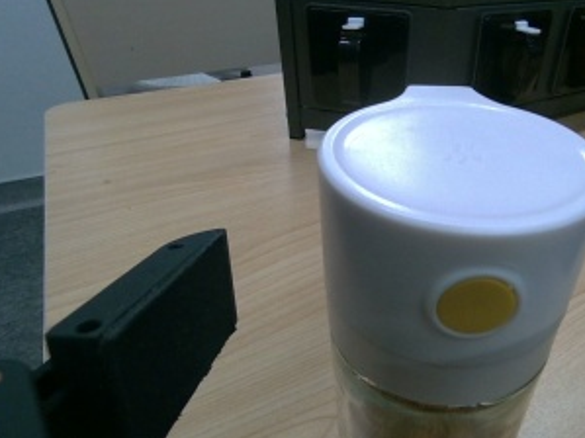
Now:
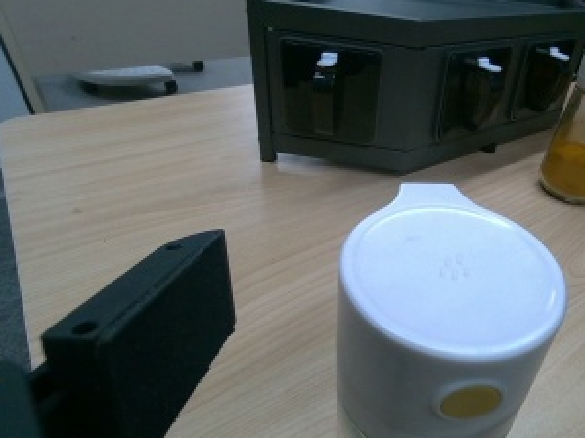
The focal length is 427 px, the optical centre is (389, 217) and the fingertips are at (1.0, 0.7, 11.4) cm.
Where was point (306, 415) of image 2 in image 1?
[309, 382]
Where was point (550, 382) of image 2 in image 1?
out of view
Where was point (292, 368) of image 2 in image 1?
[302, 333]
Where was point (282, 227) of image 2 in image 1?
[304, 198]
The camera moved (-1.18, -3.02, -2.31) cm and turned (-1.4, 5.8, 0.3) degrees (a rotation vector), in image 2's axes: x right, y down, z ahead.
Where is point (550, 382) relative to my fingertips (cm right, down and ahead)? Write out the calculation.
Match in image 1: out of view, so can't triangulate
Estimated depth ~ 24.2 cm
Right of the camera = (x - centre x) * depth / focal length = (550 - 389) * 24.2 / 427 = 9.1 cm
Down from the camera = (y - centre y) * depth / focal length = (382 - 217) * 24.2 / 427 = 9.4 cm
From the fingertips = (right, down, depth) - fingertips = (9.1, 9.4, 24.2) - (1.0, 0.7, 11.4) = (8.1, 8.7, 12.8) cm
If I closed now, would that point be between the fingertips? no
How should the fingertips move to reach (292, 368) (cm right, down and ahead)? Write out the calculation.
Match in image 1: (302, 333)
Lens distortion: small
Corrected for the turn = (302, 333) rotated by (1.4, -5.8, -0.3) degrees = (257, 325)
Shift in y = 325 - 368 = -43 px
Pixels from centre = 325 - 217 = 108 px
Depth = (focal length * move down - pixels from centre * move ahead) / shift = (427 * (-3.02) - 108 * (-2.31)) / (-43) = (-1289.54 - (-249.48)) / (-43) = -1040.06 / (-43) = 24.2 cm
Right of the camera = (x - centre x) * depth / focal length = (292 - 389) * 24.2 / 427 = -5.5 cm
Down from the camera = (y - centre y) * depth / focal length = (368 - 217) * 24.2 / 427 = 8.6 cm
From the fingertips = (right, down, depth) - fingertips = (-5.5, 8.6, 24.2) - (1.0, 0.7, 11.4) = (-6.5, 7.9, 12.8) cm
If I closed now, would that point be between the fingertips? no
